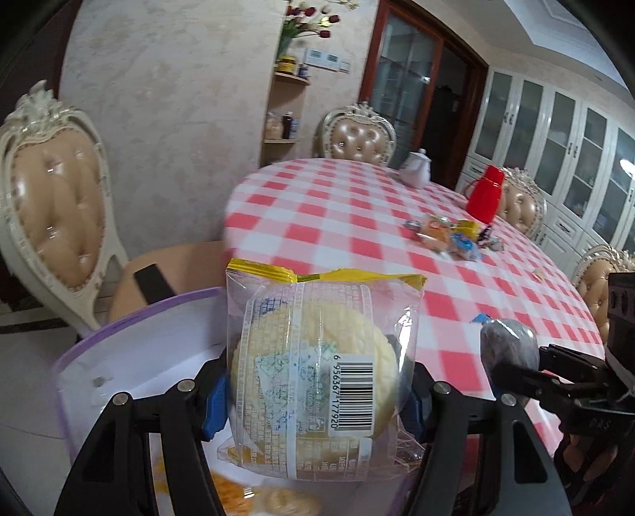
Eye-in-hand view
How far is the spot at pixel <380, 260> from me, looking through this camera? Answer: about 39.9 centimeters
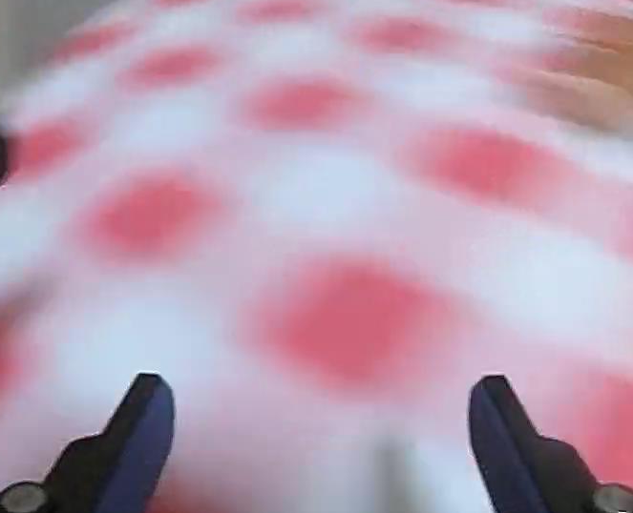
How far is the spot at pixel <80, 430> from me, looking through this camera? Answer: about 18.7 centimeters
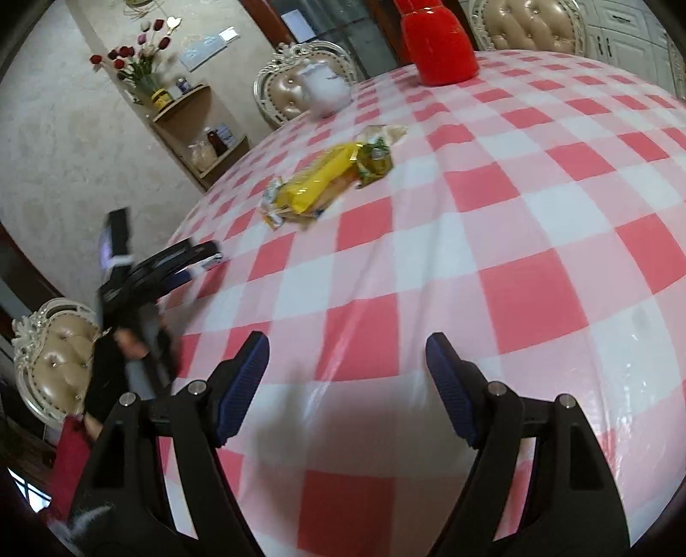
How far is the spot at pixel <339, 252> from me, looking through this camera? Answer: about 24.0 centimeters
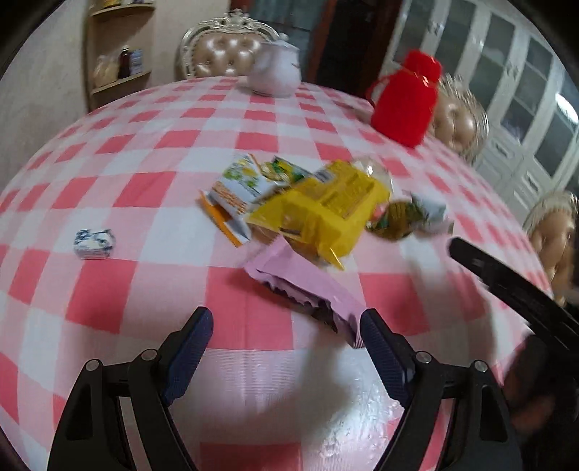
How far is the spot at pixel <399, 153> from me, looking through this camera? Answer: about 38.6 centimeters
